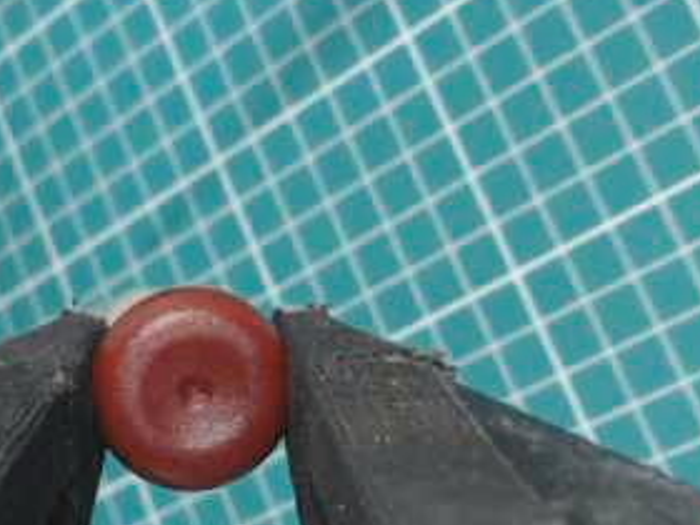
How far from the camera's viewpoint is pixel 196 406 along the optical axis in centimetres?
14.1

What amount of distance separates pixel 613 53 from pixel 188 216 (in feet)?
0.319

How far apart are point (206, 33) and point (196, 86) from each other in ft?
0.036

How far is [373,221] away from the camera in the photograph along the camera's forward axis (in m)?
0.308

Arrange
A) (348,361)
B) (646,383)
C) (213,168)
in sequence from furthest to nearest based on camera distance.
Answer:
1. (213,168)
2. (646,383)
3. (348,361)

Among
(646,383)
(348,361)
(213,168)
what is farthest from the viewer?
(213,168)

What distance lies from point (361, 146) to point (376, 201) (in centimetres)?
1.1

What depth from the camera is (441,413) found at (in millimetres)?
108

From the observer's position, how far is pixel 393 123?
305mm

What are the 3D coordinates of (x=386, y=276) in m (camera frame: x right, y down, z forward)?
(0.007, 0.003, 0.306)

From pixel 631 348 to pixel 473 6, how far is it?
0.226 ft

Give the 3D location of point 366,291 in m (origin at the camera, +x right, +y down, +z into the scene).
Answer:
(0.003, 0.006, 0.308)

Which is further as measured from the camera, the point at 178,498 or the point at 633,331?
the point at 178,498

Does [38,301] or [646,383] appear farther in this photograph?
[38,301]

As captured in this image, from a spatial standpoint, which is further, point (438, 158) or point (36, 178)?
point (36, 178)

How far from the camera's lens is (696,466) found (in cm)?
27.5

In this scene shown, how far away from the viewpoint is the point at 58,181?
0.350m

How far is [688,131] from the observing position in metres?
0.275

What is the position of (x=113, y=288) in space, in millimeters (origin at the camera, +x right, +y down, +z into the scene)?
(-51, 6, 342)

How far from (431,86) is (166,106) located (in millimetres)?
63

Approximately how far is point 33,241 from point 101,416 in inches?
8.58

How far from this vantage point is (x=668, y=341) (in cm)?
27.7

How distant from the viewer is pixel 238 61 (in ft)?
1.062
